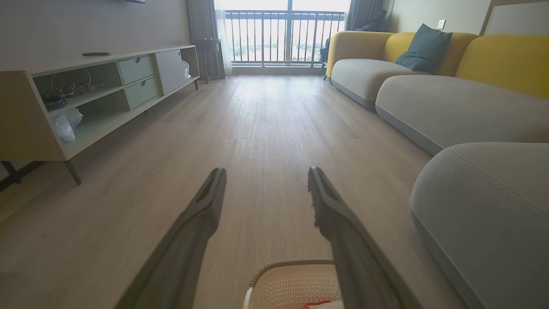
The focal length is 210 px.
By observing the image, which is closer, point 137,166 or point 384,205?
point 384,205

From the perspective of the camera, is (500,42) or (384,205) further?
(500,42)

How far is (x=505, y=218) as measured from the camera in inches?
15.21

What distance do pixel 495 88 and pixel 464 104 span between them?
0.382 m

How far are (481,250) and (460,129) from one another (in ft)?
2.295

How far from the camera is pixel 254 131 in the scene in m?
1.440

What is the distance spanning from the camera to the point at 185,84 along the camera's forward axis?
2.009 metres

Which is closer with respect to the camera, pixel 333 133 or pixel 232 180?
pixel 232 180

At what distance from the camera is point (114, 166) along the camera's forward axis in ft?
3.458

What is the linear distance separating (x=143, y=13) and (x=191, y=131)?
1.331 metres

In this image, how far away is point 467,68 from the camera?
1.402 m

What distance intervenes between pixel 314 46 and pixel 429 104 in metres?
2.730

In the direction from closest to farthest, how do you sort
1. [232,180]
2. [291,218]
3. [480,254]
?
1. [480,254]
2. [291,218]
3. [232,180]

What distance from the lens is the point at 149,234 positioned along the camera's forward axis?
70.5 cm

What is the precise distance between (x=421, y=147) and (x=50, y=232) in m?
1.794

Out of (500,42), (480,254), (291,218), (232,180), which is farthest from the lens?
(500,42)

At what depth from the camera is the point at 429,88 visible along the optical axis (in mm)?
1155

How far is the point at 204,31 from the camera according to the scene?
119.17 inches

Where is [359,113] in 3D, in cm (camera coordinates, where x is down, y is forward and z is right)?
(-29.6, 176.3, 72.0)

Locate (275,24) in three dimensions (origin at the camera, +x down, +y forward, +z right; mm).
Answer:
(-1921, 3247, 31)

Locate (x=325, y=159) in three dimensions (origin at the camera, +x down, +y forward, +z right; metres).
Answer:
(0.061, 1.112, 0.274)

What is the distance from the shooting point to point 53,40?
102.1cm

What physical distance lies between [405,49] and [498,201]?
2.132 metres
